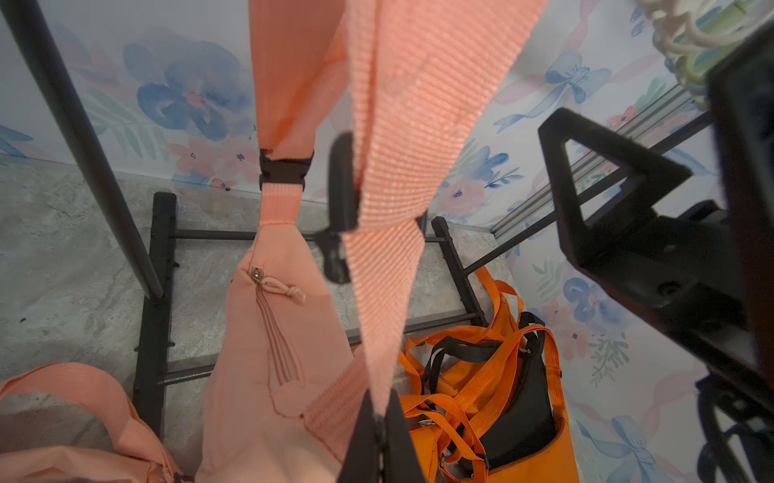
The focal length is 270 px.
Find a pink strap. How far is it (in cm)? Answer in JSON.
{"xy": [82, 384], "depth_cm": 26.9}
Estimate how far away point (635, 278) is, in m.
0.128
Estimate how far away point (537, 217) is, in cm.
78.2
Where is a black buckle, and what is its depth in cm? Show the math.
Position in the image: (286, 172)
Edges: (261, 169), (306, 172)
Apparent span = √((306 − 261)² + (172 − 169)²) = 45 px
Physical span ≈ 3.5 cm
Depth = focal length × physical span ÷ apparent span = 270 × 3.5 ÷ 45 = 21.0 cm
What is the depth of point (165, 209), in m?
0.385
